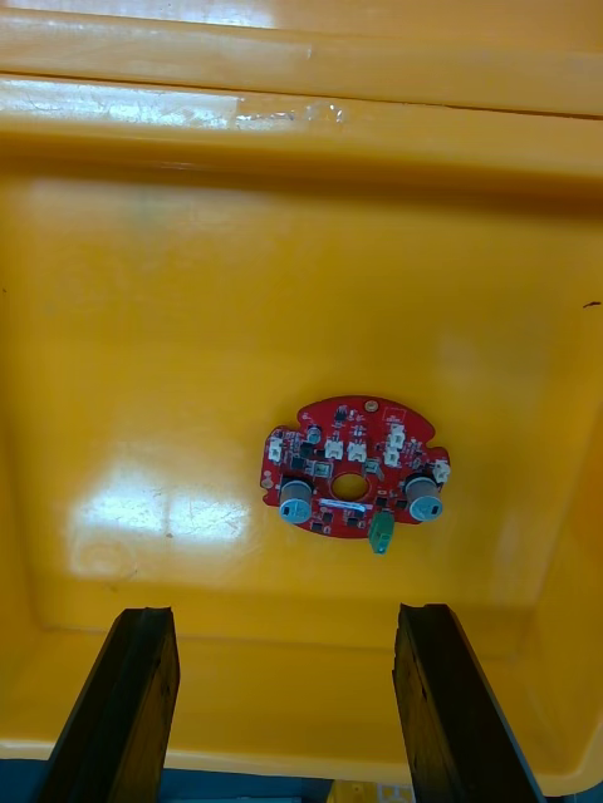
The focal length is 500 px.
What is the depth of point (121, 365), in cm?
23.6
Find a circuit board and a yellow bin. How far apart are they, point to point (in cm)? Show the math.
Circuit board: pixel (388, 447), depth ≈ 23.4 cm
Yellow bin: pixel (182, 239), depth ≈ 21.4 cm
Offset in the image plane ≈ 13.2 cm
Depth offset = 23.4 - 21.4 = 2.0 cm
Total distance = √(offset in the image plane² + depth offset²) = √(13.2² + 2.0²) = 13.4 cm
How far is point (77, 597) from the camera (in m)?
0.292
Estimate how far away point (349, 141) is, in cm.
14.5
